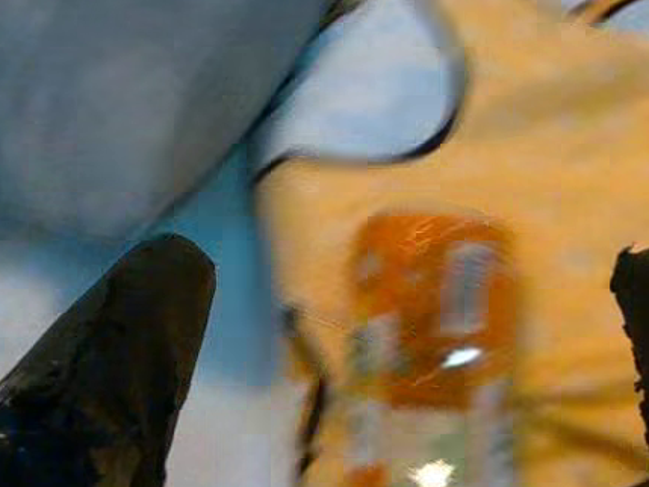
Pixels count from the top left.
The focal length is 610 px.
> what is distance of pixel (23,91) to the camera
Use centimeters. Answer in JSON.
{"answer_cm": 21.1}
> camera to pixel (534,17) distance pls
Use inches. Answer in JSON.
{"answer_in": 11.8}
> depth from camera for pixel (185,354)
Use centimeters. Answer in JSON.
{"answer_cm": 9.2}
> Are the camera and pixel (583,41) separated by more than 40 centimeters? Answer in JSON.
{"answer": false}
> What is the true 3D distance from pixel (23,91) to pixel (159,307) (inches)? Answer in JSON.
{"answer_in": 6.3}
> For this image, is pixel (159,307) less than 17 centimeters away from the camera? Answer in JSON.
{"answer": true}
